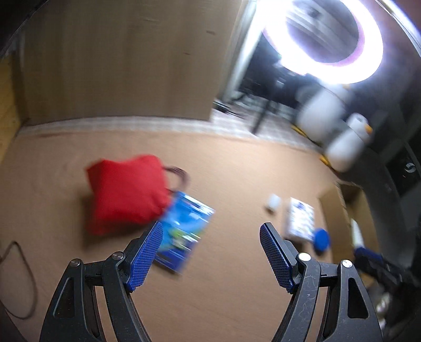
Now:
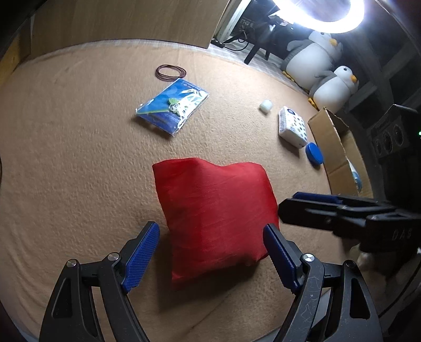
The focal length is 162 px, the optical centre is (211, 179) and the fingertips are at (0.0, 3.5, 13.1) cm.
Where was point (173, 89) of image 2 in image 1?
[176, 213]
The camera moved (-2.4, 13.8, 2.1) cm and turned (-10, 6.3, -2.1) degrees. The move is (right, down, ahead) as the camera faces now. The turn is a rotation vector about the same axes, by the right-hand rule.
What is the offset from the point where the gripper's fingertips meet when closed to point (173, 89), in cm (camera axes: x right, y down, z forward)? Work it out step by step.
Match in image 1: (176, 213)
Lens distortion: too large to triangulate
Depth by eye ≈ 20.9 cm
Right of the camera ≈ -5.6 cm
Down from the camera ≈ -13.2 cm
From the fingertips = (right, down, depth) - fingertips = (-5.6, -13.2, 20.9) - (0.0, 3.5, 13.1) = (-5.6, -16.7, 7.8) cm
Between the fingers? no
